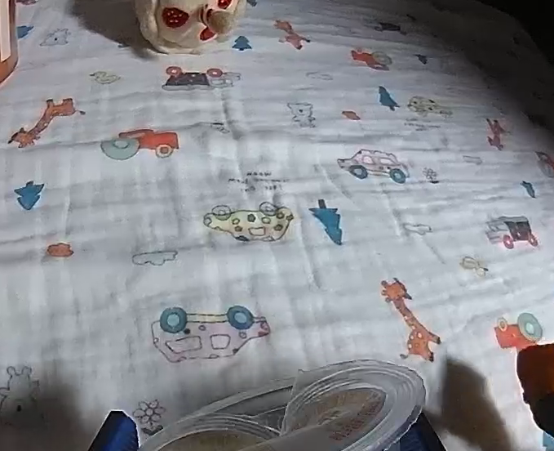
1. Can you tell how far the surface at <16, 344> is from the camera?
Approximately 19.0cm.
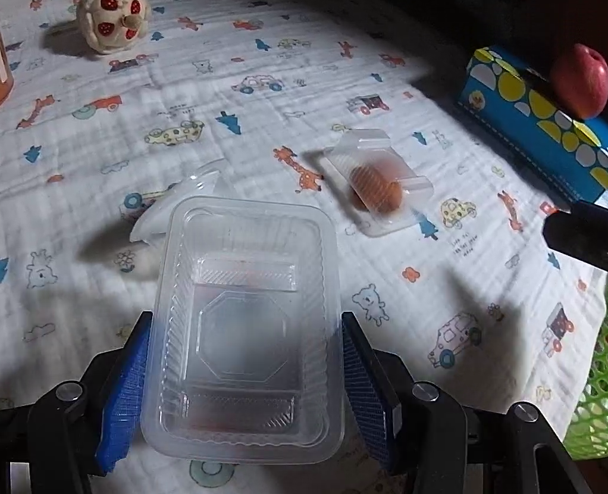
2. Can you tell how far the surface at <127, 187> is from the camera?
Approximately 22.8cm.
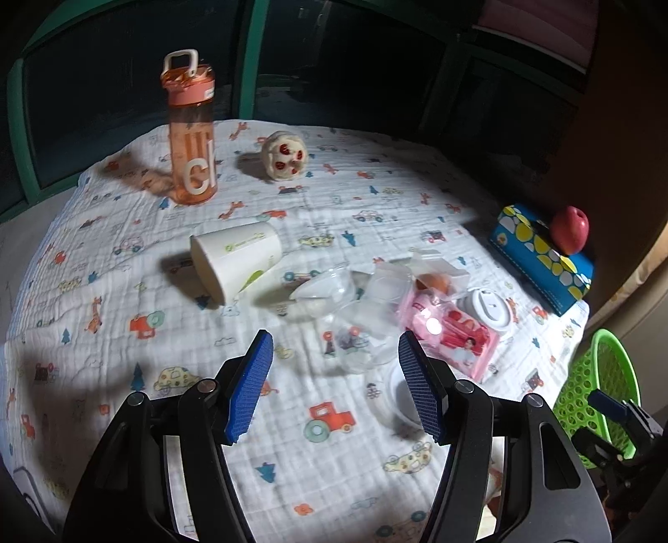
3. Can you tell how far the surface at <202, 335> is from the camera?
Approximately 22.2cm.
